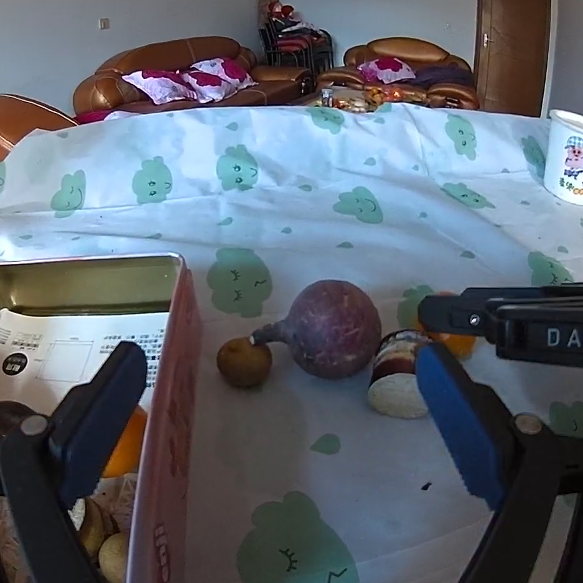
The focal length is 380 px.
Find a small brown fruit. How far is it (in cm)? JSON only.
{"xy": [244, 363], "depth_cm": 17.7}
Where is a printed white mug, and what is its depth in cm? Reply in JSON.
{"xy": [582, 153], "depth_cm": 32.2}
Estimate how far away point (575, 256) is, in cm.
26.3
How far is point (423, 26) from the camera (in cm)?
350.4
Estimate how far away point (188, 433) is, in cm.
15.4
